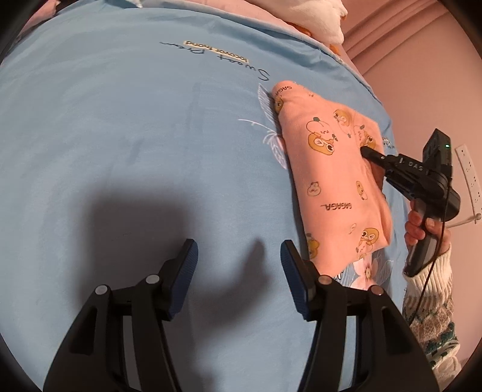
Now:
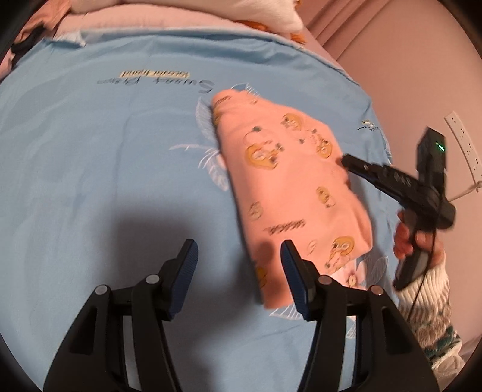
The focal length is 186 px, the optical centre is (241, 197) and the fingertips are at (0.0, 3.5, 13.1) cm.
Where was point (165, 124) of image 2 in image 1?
[233, 97]
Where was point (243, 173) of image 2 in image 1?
[304, 156]
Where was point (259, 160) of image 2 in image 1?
[320, 145]
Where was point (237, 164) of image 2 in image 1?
[298, 147]
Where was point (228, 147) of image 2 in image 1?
[290, 132]
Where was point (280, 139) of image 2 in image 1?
[334, 131]
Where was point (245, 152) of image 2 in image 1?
[308, 138]
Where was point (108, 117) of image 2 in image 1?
[177, 75]
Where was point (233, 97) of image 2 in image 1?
[293, 88]
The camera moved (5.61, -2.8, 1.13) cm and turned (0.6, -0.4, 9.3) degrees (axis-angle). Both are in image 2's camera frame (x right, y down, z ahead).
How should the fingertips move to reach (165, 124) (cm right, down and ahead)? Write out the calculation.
In image 1: (233, 97)
Lens distortion: too large to triangulate
Estimated depth: about 17.8 cm
Right of the camera: about -8.3 cm
Down from the camera: about -8.0 cm
From the fingertips = (right, down, depth) - fingertips = (-8.3, -8.0, 17.8) - (0.0, 3.5, 13.1) = (-8.3, -11.5, 4.7) cm
Between the fingers? no
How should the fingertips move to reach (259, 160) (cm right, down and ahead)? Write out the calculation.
In image 1: (320, 145)
Lens distortion: too large to triangulate
Estimated depth: about 16.6 cm
Right of the camera = (x - centre x) * depth / focal length = (259 - 241) * 16.6 / 186 = 1.6 cm
Down from the camera = (y - centre y) * depth / focal length = (160 - 197) * 16.6 / 186 = -3.3 cm
From the fingertips = (right, down, depth) - fingertips = (1.6, -3.3, 16.6) - (0.0, 3.5, 13.1) = (1.6, -6.8, 3.5) cm
Between the fingers? no
